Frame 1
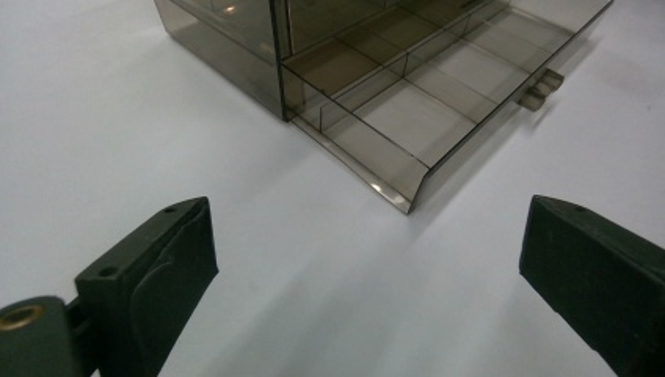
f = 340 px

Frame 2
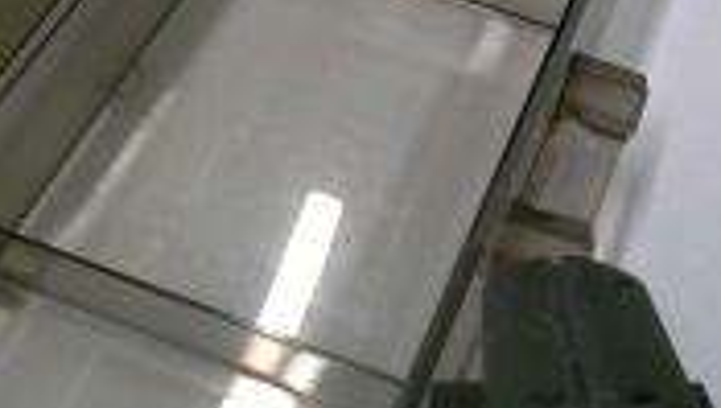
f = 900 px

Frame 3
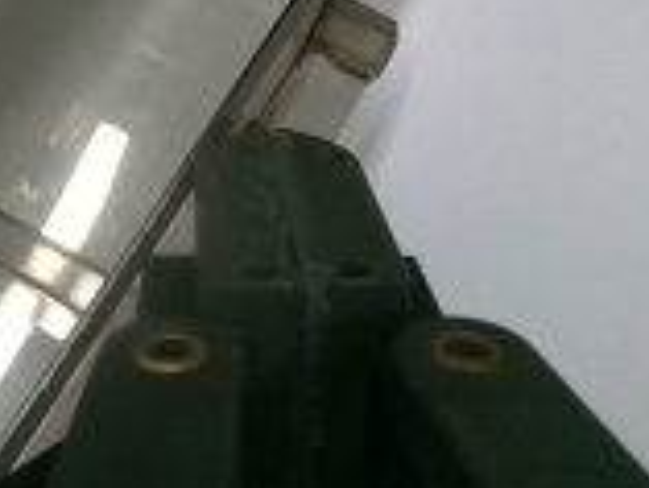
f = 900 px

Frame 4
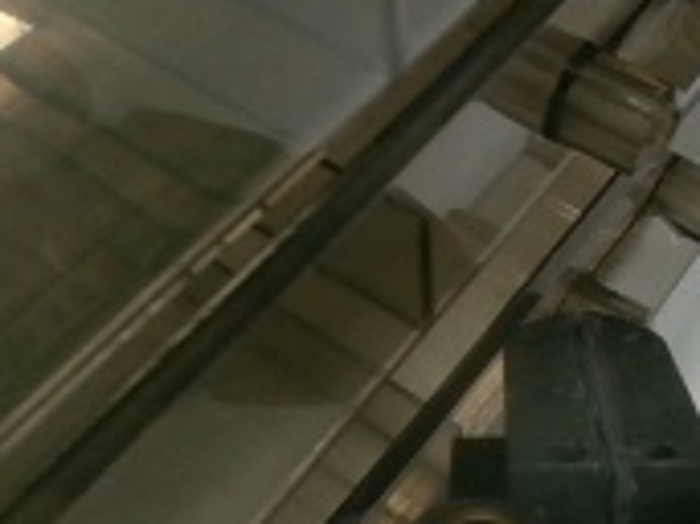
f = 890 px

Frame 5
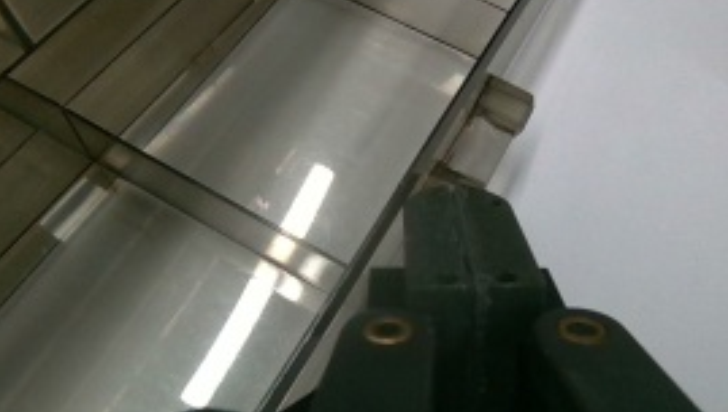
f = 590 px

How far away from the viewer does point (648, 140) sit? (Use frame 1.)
approximately 197 mm
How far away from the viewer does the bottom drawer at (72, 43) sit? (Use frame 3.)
approximately 136 mm
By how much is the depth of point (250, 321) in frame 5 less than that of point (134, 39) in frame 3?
23 mm
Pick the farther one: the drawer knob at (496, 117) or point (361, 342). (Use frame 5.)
the drawer knob at (496, 117)
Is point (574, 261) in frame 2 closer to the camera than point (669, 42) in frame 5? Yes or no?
yes
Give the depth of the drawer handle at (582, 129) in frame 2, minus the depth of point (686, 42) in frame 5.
-54 mm
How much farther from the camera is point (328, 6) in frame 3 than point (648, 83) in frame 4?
31 mm
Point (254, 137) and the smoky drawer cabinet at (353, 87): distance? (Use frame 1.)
approximately 72 mm
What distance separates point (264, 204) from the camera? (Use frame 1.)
approximately 162 mm
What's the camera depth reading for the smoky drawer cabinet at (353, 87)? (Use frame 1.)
approximately 214 mm
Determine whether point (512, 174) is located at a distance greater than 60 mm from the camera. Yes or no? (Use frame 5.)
yes
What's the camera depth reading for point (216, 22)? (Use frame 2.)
approximately 153 mm
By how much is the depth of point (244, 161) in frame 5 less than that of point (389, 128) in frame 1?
62 mm
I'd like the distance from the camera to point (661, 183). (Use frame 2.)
approximately 131 mm
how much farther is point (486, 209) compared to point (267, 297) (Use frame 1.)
approximately 29 mm
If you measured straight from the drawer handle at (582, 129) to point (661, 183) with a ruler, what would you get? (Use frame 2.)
approximately 35 mm
